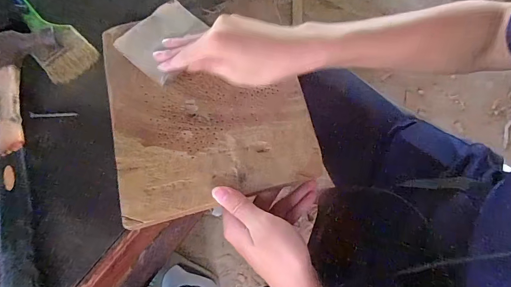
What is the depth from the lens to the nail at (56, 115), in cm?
37.5
